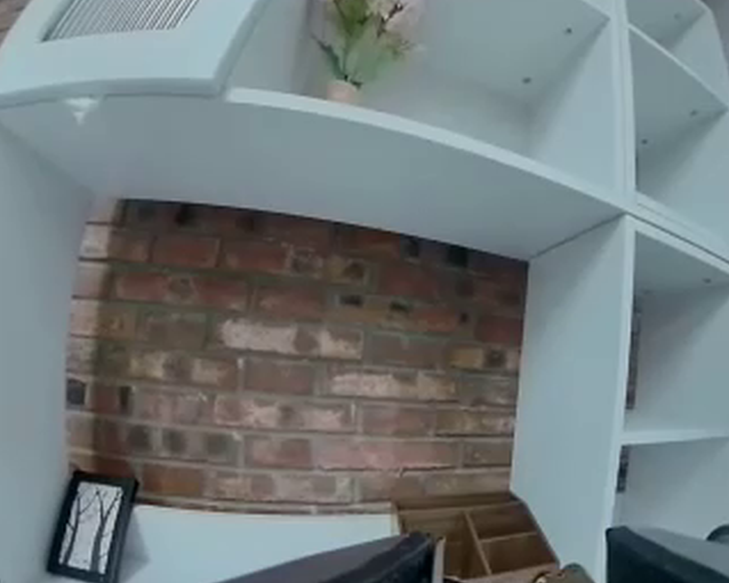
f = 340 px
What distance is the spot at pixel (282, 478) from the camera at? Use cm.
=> 52.7
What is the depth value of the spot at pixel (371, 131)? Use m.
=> 0.311
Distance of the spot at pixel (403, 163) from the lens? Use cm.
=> 35.1
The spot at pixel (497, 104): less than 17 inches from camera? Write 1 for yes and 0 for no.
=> 0
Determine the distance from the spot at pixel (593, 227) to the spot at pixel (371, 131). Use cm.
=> 27.7
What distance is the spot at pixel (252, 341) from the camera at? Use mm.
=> 564
